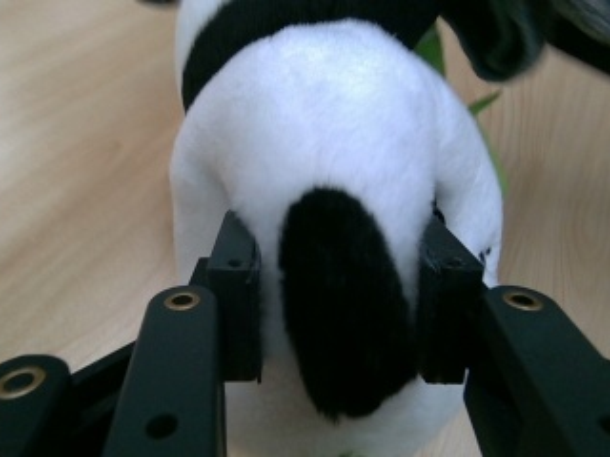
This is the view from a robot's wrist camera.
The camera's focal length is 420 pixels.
I need the width of the black ear @ (347, 313). [millimeters] Number only.
25
Sanity check: how long is the black ear @ (347, 313) really, in millimeters? Number only.
47
Tell me the distance from the viewpoint to the black ear @ (347, 313). [millimeters] Number only.
83
What's the depth to the panda @ (330, 145), in millimeters? Number only.
90
